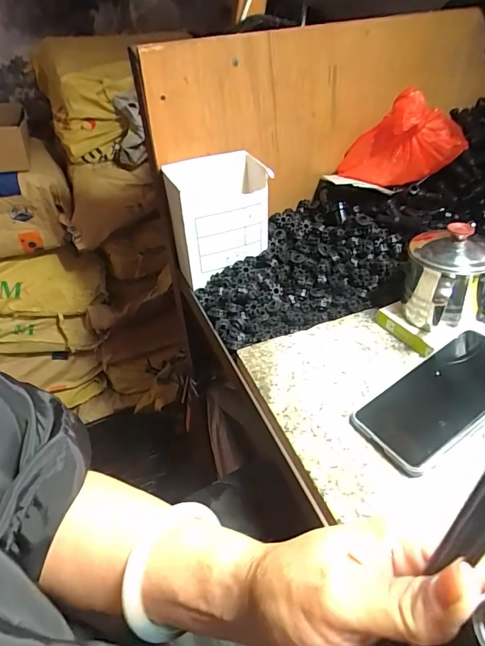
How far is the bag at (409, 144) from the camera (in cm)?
56.4
